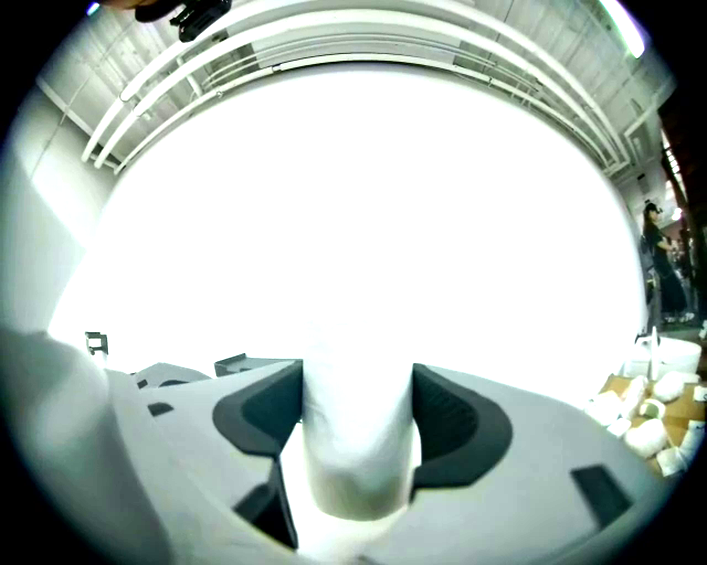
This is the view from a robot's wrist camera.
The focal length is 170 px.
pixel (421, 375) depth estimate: 89mm.
